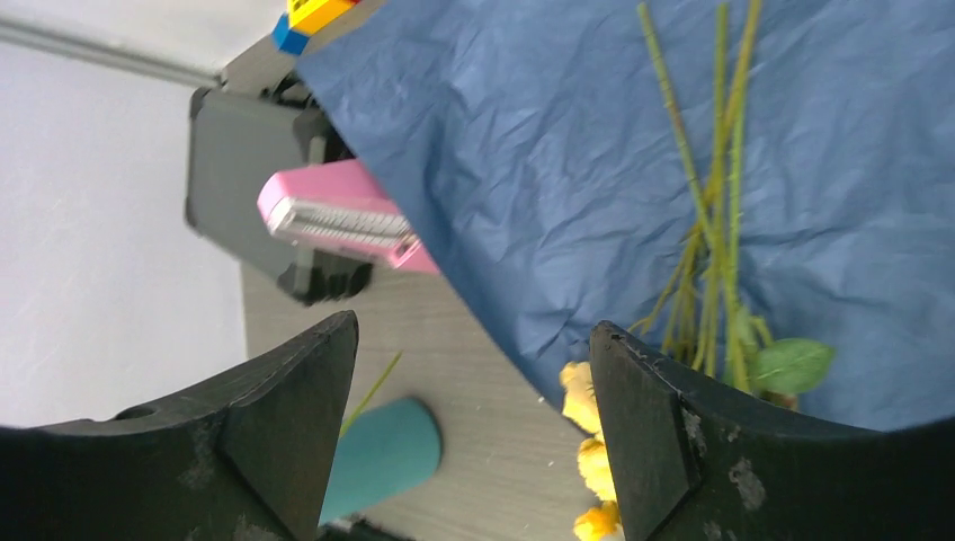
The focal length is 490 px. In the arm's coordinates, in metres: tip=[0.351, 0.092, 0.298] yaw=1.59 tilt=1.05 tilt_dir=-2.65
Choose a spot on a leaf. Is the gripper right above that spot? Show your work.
Leaf: at (791, 366)
Going straight down, the gripper lands at: (699, 298)
Error right in the picture ~ 0.061 m
Error up in the picture ~ -0.037 m
Picture right, in the arm's axes = (cos(yaw), sin(yaw)) = (cos(1.59), sin(1.59)) = (-0.019, 1.000)
Picture up, in the arm's axes = (-sin(yaw), cos(yaw)) = (-1.000, -0.019)
Move = error right * picture right + error up * picture up = 0.061 * (-0.019, 1.000) + (-0.037) * (-1.000, -0.019) = (0.036, 0.062) m
Target = tip + move = (0.351, 0.092) + (0.036, 0.062) = (0.387, 0.154) m
Length of the move = sqrt(0.036**2 + 0.062**2) = 0.072 m
Lined up (within 0.02 m)? 0.072 >= 0.02, so no
